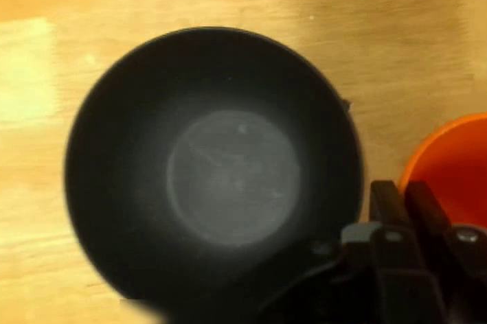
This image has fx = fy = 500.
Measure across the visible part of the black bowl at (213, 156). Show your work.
True size ≈ 16.8 cm
Opposite edges: (71, 219), (336, 94)
Apparent size = √((336 − 71)² + (219 − 94)²) = 293 px
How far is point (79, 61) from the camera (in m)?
0.359
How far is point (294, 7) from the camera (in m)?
0.352
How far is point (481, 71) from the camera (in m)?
0.344
